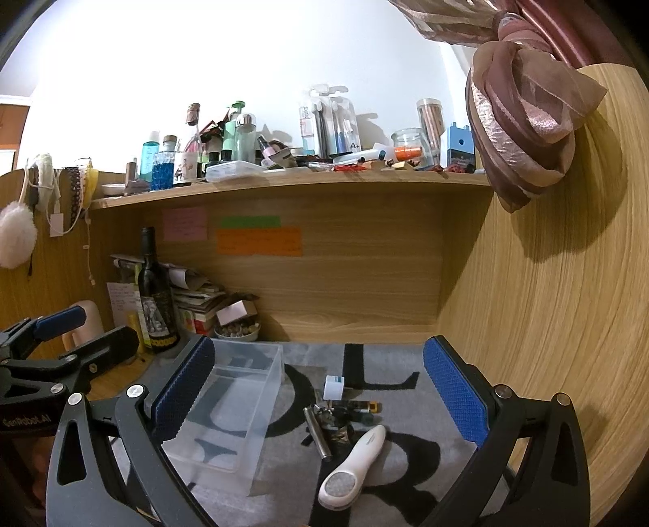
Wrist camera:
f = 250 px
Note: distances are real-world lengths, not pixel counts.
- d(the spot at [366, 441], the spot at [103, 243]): 66.1 cm
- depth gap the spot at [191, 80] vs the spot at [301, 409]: 15.1 cm
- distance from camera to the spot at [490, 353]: 28.1 cm
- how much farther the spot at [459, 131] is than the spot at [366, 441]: 5.7 cm
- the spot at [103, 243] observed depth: 43.2 cm
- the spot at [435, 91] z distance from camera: 44.4 cm
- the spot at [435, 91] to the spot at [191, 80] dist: 66.3 cm
